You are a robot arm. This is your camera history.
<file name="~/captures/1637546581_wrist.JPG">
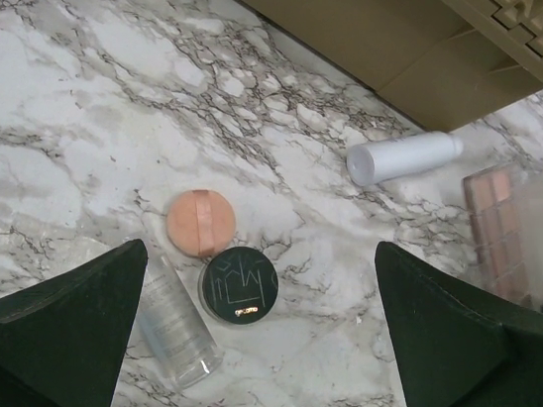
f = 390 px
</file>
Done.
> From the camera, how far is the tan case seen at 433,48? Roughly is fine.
The camera depth at the tan case seen at 433,48 is 37 cm.
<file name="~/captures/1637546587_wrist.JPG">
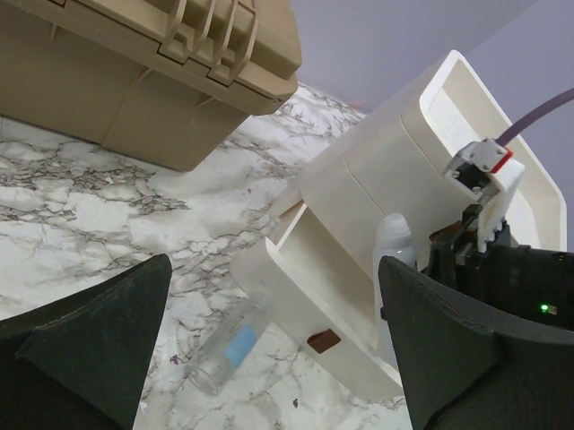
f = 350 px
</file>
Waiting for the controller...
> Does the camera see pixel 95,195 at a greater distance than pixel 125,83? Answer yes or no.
Yes.
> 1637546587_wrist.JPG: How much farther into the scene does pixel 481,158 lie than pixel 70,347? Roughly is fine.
Relative to pixel 70,347, pixel 481,158 is further back by 16 cm.
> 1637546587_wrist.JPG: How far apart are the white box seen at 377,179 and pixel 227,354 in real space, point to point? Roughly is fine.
A string stretched from the white box seen at 377,179 to pixel 227,354 would measure 23 cm.
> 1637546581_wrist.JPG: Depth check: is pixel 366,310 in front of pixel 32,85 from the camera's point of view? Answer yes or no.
No.
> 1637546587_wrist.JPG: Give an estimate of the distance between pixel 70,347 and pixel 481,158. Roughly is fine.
Measured point to point, pixel 70,347 and pixel 481,158 are 26 cm apart.
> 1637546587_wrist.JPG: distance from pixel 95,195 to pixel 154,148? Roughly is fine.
The distance separating pixel 95,195 and pixel 154,148 is roughly 8 cm.
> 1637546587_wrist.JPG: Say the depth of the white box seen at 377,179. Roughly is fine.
Looking through the camera, the white box seen at 377,179 is about 38 cm away.
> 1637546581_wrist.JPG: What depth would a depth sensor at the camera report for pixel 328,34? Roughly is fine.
Pixel 328,34 sits 41 cm from the camera.
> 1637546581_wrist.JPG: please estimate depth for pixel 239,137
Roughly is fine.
The camera sees pixel 239,137 at a depth of 38 cm.
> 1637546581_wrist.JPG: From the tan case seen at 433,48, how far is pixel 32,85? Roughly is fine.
The real-world distance between the tan case seen at 433,48 and pixel 32,85 is approximately 36 cm.
